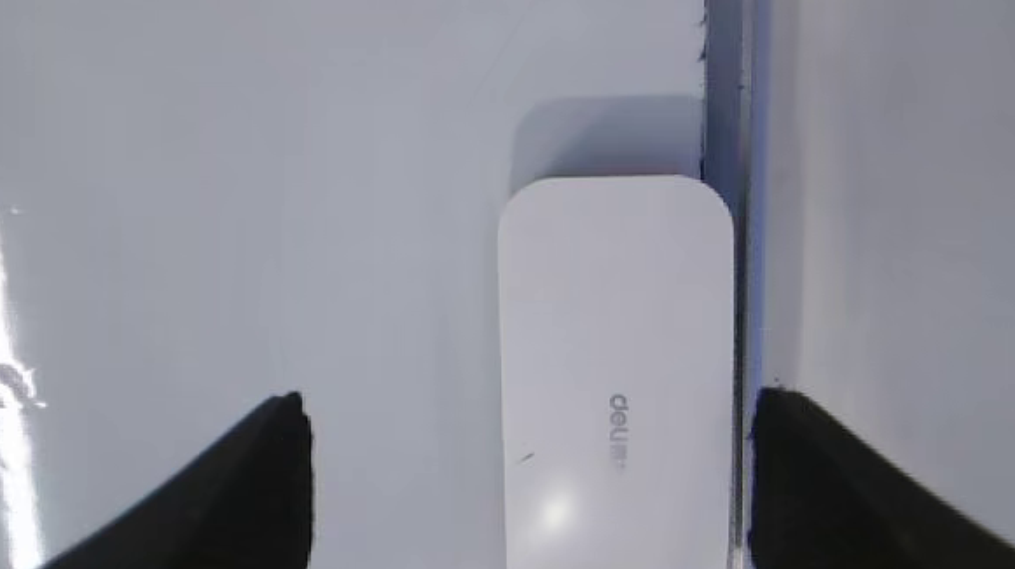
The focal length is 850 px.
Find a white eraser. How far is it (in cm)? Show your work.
Pixel: (614, 264)
Endpoints: (504, 406), (731, 406)
Span in pixels = 731 − 504 = 227 px
Physical span ≈ 6.1 cm
Depth = focal length × physical span / span in pixels = 850 × 6.1 / 227 = 22.8 cm
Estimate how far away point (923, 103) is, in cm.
24.8
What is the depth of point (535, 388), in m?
0.227
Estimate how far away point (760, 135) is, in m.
0.244
